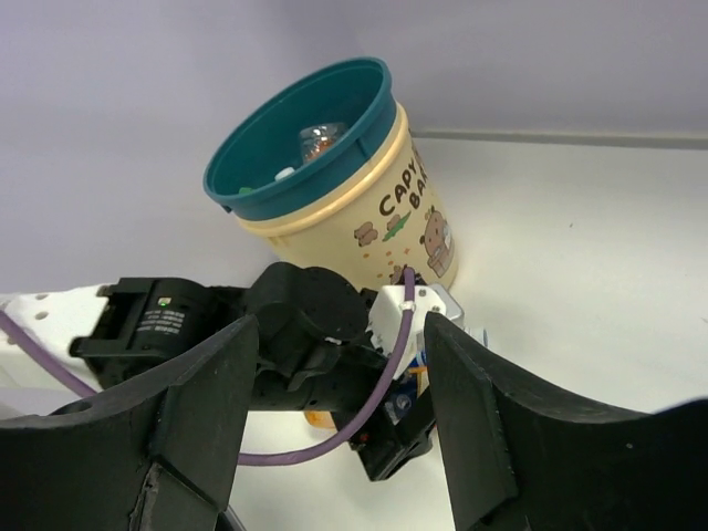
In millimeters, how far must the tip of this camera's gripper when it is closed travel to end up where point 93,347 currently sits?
185

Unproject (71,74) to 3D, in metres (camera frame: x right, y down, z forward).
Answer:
(-0.385, -0.263, 0.585)

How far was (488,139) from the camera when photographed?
78.3 cm

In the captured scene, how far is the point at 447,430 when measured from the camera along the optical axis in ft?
0.380

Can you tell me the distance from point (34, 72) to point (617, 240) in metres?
0.763

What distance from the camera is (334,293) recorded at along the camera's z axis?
274mm

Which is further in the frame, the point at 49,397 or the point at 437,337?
the point at 49,397

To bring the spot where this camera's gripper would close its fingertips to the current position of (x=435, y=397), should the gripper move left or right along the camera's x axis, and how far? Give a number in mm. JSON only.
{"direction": "right", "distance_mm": 29}

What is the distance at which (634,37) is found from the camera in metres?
0.535

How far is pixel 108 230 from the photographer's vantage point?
2.177 ft

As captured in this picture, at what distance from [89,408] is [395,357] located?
9.61 inches

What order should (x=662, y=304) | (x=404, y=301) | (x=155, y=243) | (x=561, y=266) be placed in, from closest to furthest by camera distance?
(x=404, y=301) → (x=662, y=304) → (x=561, y=266) → (x=155, y=243)

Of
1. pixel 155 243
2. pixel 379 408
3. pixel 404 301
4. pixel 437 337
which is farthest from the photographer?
pixel 155 243

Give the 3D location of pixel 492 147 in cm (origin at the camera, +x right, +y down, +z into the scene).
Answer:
(23.7, -21.0, 75.5)

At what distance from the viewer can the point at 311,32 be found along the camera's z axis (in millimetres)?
794

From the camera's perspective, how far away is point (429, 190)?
52.7 cm

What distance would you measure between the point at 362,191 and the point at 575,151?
401 millimetres

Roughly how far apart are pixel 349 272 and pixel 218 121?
1.325ft

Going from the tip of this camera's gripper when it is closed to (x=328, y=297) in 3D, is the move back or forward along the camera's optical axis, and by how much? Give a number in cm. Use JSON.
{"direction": "forward", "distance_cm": 12.0}

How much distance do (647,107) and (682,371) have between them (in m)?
0.380

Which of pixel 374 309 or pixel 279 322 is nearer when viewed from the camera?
pixel 279 322

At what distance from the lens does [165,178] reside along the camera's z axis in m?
0.696

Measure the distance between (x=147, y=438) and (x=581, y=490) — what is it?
6.5cm

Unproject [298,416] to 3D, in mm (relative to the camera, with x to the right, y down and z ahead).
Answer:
(-78, 198, 584)

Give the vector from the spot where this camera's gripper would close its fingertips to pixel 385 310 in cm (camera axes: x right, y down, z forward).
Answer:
(2.7, 1.2, 18.1)

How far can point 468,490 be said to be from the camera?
9.5 centimetres
